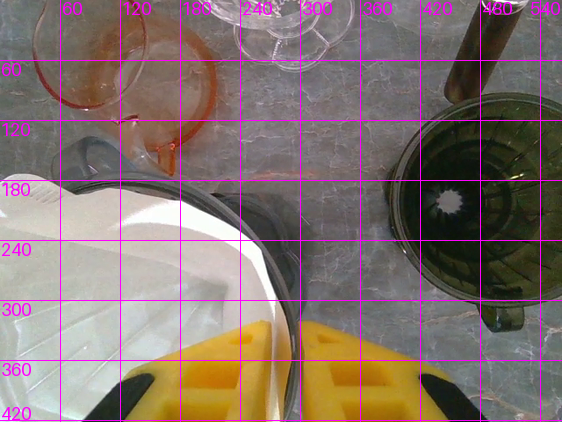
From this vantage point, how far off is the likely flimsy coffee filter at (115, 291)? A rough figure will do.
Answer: Estimated at 5 inches.
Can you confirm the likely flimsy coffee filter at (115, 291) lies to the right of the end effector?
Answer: No.
